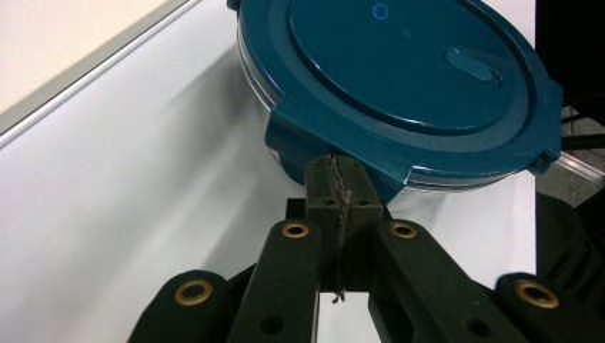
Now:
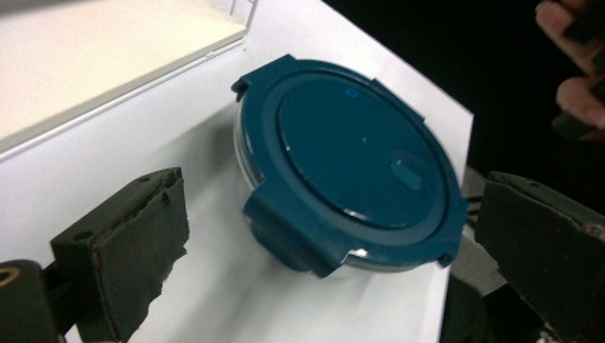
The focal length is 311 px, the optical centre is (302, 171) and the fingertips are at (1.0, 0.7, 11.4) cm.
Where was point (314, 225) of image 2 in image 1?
[358, 141]
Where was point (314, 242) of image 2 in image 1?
[363, 160]
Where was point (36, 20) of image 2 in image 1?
out of view
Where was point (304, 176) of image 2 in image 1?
[335, 84]
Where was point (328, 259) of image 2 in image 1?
[387, 180]
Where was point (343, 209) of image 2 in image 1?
[393, 116]
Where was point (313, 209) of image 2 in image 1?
[353, 122]
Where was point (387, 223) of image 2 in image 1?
[456, 126]
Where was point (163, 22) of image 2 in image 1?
out of view
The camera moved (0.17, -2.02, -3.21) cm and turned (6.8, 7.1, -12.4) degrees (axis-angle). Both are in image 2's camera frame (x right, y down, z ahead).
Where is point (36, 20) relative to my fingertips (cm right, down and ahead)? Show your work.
Match in image 1: out of view, so can't triangulate
Depth ≈ 20.1 cm
Right of the camera ≈ -17.4 cm
Down from the camera ≈ -9.9 cm
From the fingertips = (right, down, depth) - fingertips = (-17.4, -9.9, 20.1) - (1.0, 0.7, 11.4) = (-18.4, -10.6, 8.7) cm
Between the fingers? no
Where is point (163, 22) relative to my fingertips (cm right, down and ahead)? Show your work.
Match in image 1: out of view, so can't triangulate
Depth ≈ 25.4 cm
Right of the camera ≈ -11.5 cm
Down from the camera ≈ -12.3 cm
From the fingertips = (right, down, depth) - fingertips = (-11.5, -12.3, 25.4) - (1.0, 0.7, 11.4) = (-12.5, -13.0, 14.0) cm
Between the fingers? no
